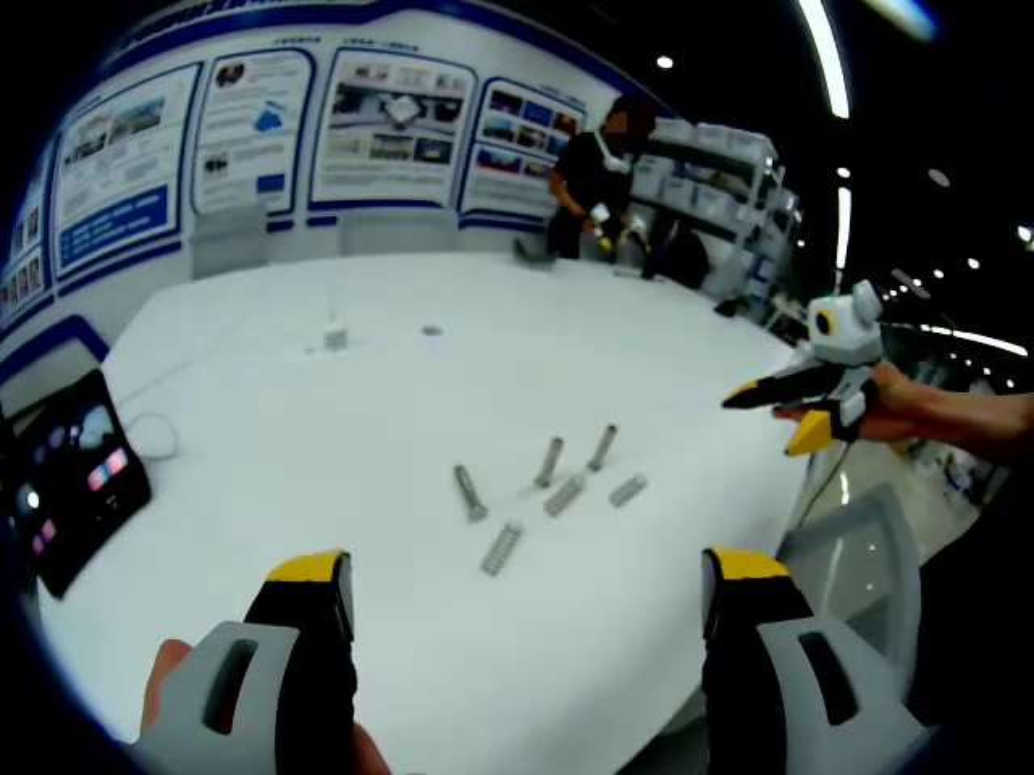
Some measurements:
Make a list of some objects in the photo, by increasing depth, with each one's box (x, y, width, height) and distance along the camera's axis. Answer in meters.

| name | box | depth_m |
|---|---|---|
| metal spring | [481, 522, 42, 54] | 0.263 |
| metal bolt | [454, 465, 34, 57] | 0.276 |
| metal bolt | [535, 438, 29, 50] | 0.327 |
| metal bolt | [544, 475, 41, 42] | 0.327 |
| white chair | [338, 207, 121, 48] | 0.933 |
| white storage bin | [729, 129, 48, 34] | 1.480 |
| white storage bin | [695, 123, 35, 30] | 1.677 |
| white storage bin | [649, 118, 46, 26] | 1.801 |
| wall poster | [459, 79, 126, 139] | 1.912 |
| white storage bin | [693, 184, 44, 39] | 1.945 |
| white storage bin | [661, 176, 35, 36] | 2.132 |
| white storage bin | [632, 155, 43, 45] | 2.248 |

